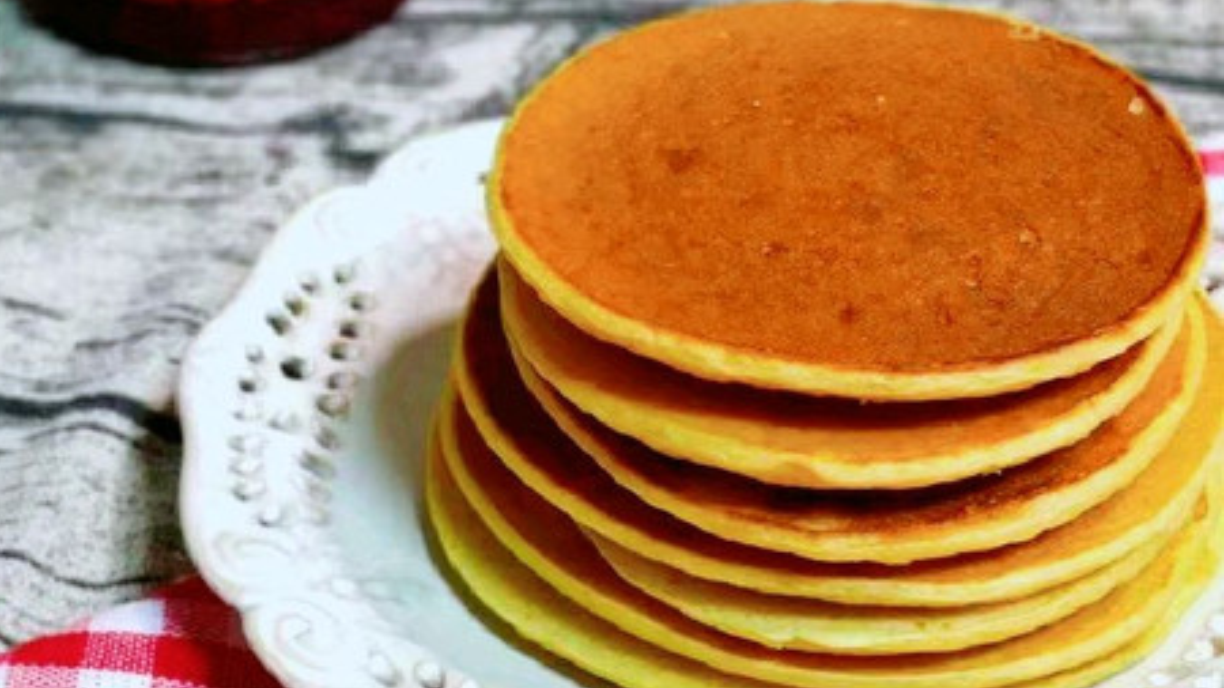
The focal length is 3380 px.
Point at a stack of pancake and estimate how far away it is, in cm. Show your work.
Pixel: (836, 368)
Opposite edges: (439, 411), (1222, 330)
Size in pixels = √((1222 - 439)² + (411 - 330)²) = 787 px
Actual size ≈ 10.5 cm
Distance = focal length · actual size / size in pixels = 3380 · 10.5 / 787 = 45.1 cm
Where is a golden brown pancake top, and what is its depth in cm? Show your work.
Pixel: (850, 183)
Opposite edges: (496, 167), (1203, 199)
Size in pixels = √((1203 - 496)² + (199 - 167)²) = 708 px
Actual size ≈ 9.8 cm
Distance = focal length · actual size / size in pixels = 3380 · 9.8 / 708 = 46.8 cm
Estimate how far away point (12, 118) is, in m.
0.64
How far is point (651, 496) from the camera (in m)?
0.44
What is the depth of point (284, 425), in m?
0.50
